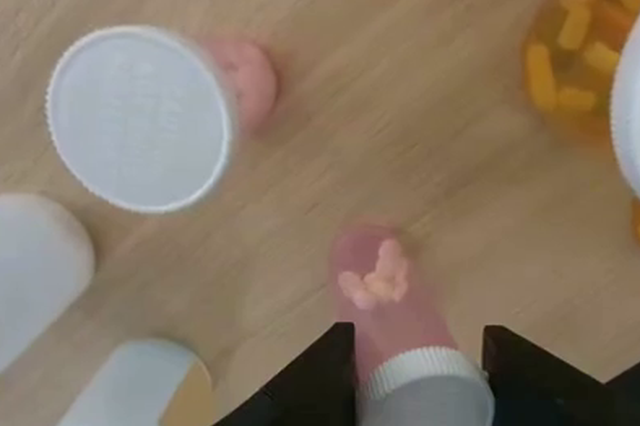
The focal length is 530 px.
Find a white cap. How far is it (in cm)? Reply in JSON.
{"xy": [138, 98], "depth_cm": 7.4}
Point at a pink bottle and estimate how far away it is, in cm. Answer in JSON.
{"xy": [424, 394], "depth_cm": 9.2}
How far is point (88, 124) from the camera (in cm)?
7.5
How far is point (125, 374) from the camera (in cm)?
14.5
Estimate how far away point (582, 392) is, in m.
0.074
